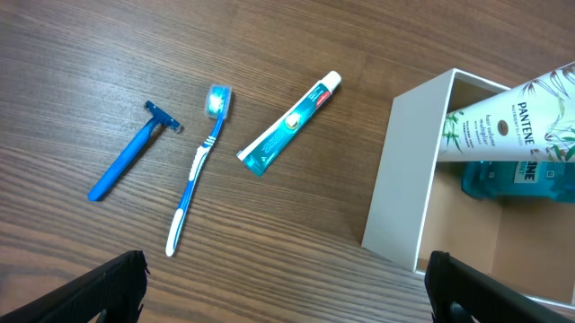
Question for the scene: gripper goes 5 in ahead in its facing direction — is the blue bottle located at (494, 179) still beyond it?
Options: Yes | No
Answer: Yes
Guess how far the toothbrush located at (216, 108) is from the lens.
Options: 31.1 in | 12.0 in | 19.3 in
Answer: 12.0 in
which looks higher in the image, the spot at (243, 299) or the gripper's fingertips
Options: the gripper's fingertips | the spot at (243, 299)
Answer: the gripper's fingertips
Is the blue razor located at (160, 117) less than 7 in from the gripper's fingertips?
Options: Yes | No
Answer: No
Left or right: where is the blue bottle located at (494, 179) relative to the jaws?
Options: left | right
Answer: right
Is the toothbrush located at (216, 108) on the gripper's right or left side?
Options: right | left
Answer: left
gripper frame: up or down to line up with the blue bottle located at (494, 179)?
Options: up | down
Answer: down
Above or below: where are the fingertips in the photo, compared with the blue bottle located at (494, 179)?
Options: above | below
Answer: below
